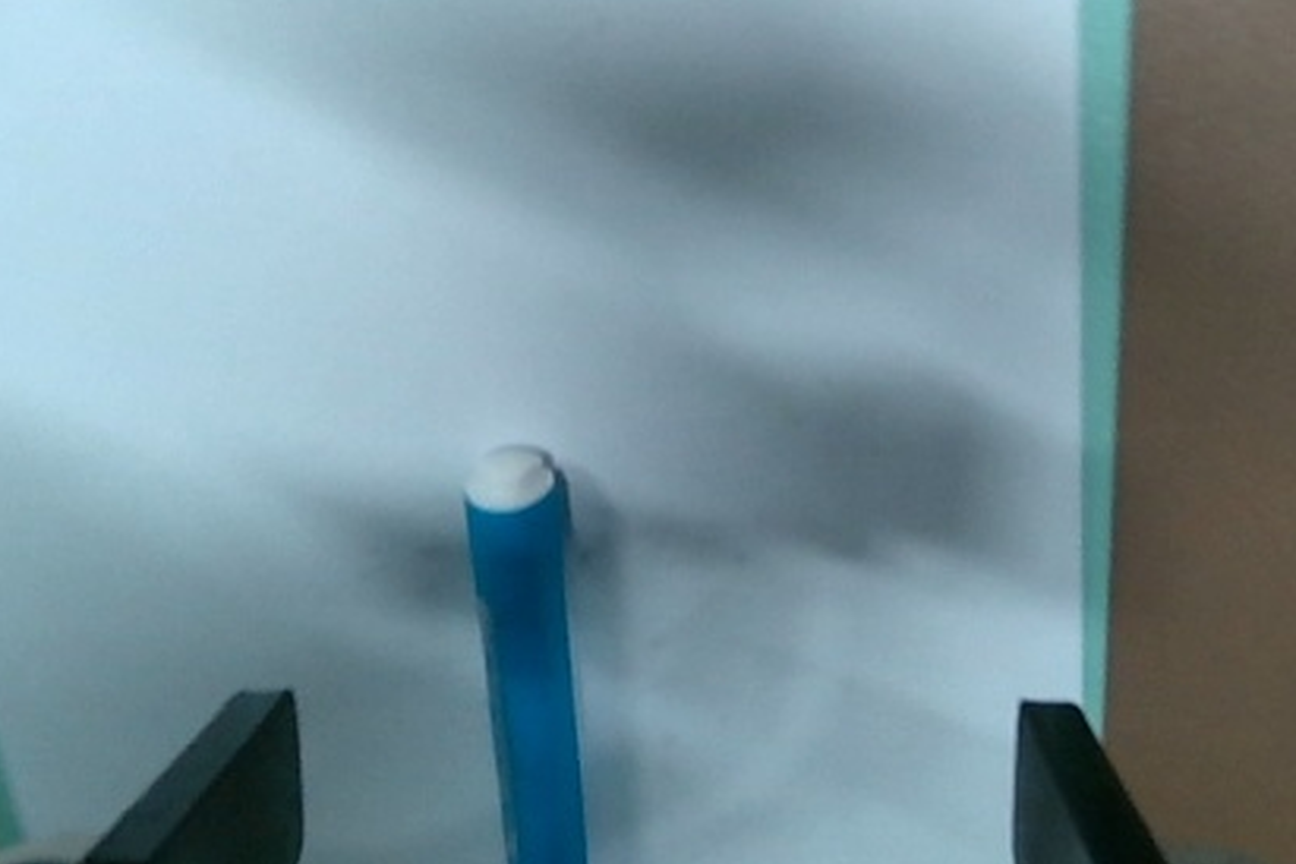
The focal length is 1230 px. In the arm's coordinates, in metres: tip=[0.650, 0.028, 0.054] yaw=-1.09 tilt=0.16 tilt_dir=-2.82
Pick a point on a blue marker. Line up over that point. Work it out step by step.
Blue marker: at (521, 518)
Going straight down, the gripper lands at: (692, 533)
Offset right in the image: about -0.028 m
Offset up in the image: about 0.009 m
Image right, in the arm's axes = (cos(yaw), sin(yaw)) = (cos(-1.09), sin(-1.09)) = (0.462, -0.887)
Image up, in the arm's axes = (-sin(yaw), cos(yaw)) = (0.887, 0.462)
Move = offset right * image right + offset up * image up = -0.028 * (0.462, -0.887) + 0.009 * (0.887, 0.462) = (-0.005, 0.029) m
Goal = tip + move = (0.650, 0.028) + (-0.005, 0.029) = (0.645, 0.057) m
Distance to move = sqrt((-0.005)^2 + 0.029^2) = 0.029 m
Lined up already (within 0.02 m)? 0.029 >= 0.02, so no
